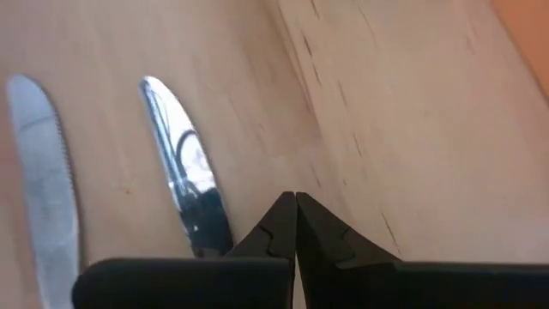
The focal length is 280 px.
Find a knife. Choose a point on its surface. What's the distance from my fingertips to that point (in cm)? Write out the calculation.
Where the fingertips would meet: pixel (299, 203), depth ≈ 10.9 cm
Knife: pixel (185, 193), depth ≈ 12.0 cm
Forward = object depth - fingertip depth = 12.0 - 10.9 = 1.1 cm
Right of the fingertips ≈ -4.8 cm
Down from the fingertips ≈ -0.2 cm
Distance = √(forward² + right² + down²) = √(1.1² + (-4.8)² + (-0.2)²) = 4.9 cm
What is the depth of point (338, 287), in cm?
5.5
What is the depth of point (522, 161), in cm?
13.0
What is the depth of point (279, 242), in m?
0.065
